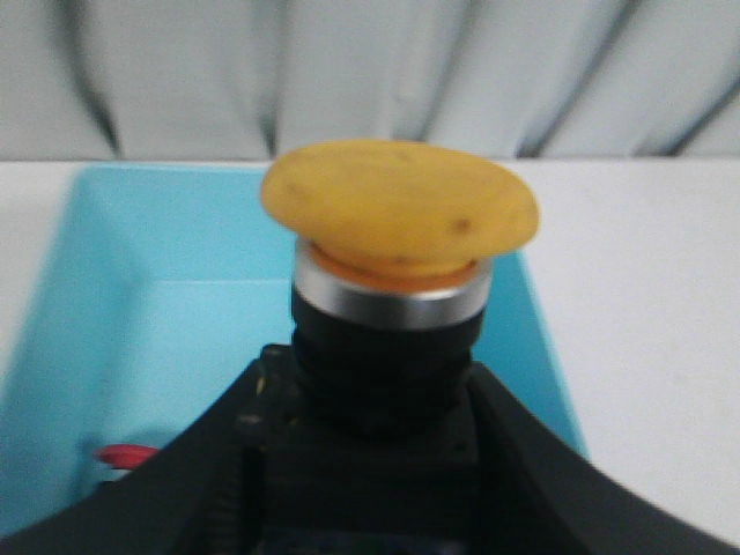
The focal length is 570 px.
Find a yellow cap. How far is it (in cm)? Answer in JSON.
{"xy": [401, 211], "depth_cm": 8.0}
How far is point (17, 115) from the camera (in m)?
0.393
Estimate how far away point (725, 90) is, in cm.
49.3
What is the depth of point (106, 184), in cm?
31.1
